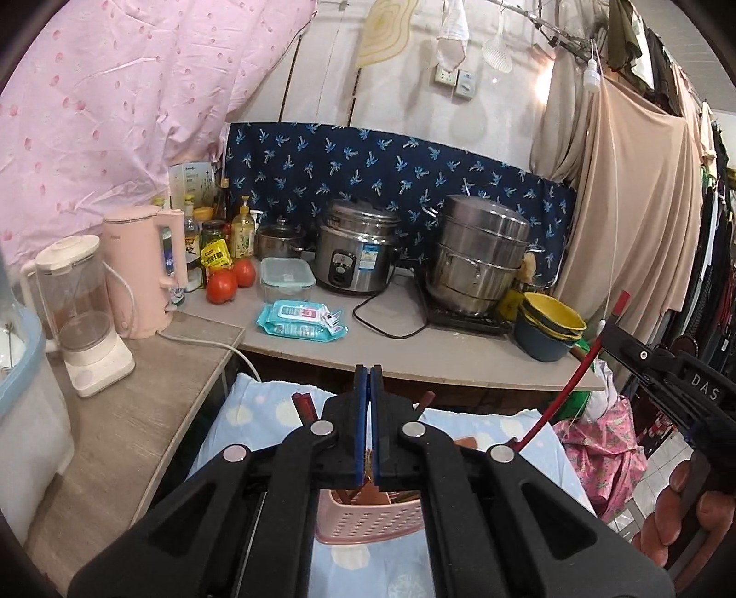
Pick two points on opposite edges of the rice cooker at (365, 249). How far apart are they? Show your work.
Actual span ≈ 22.9 cm
Opposite edges: (317, 242), (393, 254)
Span in the image = √((393 - 317)² + (254 - 242)²) = 77 px
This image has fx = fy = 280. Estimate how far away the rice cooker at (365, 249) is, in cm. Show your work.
Distance from the camera = focal length · actual span / span in the image = 280 · 22.9 / 77 = 83.3 cm
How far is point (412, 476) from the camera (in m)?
0.07
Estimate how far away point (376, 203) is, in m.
1.00
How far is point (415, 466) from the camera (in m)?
0.07
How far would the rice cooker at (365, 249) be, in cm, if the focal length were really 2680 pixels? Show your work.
Distance from the camera = focal length · actual span / span in the image = 2680 · 22.9 / 77 = 797.0 cm
